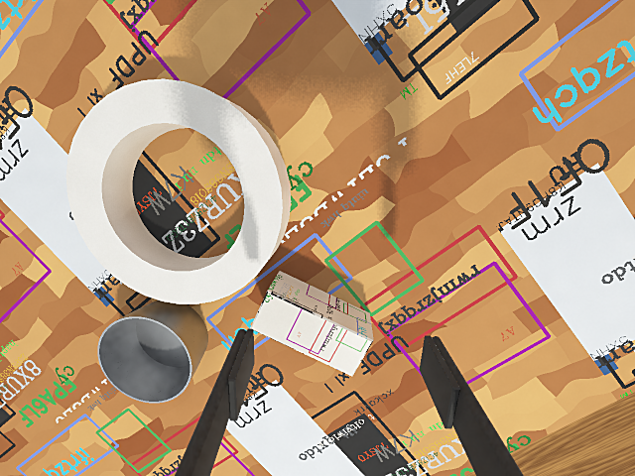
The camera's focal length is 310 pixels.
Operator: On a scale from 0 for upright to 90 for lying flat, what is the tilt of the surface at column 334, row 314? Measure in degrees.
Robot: 0 deg
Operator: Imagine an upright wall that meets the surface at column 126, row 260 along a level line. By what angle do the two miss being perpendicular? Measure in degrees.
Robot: 0 deg
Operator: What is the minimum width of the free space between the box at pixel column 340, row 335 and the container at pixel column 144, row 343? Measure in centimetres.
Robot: 4.0 cm
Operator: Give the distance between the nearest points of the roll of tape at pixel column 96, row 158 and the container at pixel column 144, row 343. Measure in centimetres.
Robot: 0.9 cm
